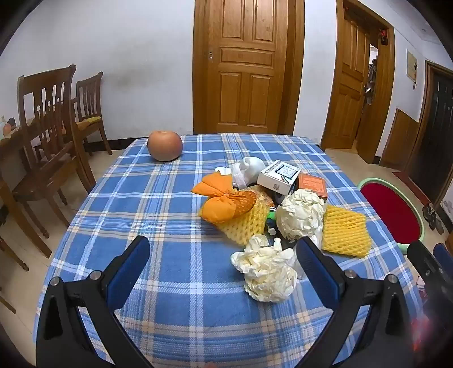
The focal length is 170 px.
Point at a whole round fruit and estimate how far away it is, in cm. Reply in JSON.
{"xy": [165, 145], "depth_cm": 32.8}
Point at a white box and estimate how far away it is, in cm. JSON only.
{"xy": [279, 175], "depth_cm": 24.2}
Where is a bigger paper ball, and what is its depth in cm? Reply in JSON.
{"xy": [300, 215], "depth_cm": 15.8}
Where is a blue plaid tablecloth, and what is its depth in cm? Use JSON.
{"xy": [170, 204], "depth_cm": 25.3}
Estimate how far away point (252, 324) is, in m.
0.123
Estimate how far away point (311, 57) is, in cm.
110.2
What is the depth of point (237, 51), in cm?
130.7
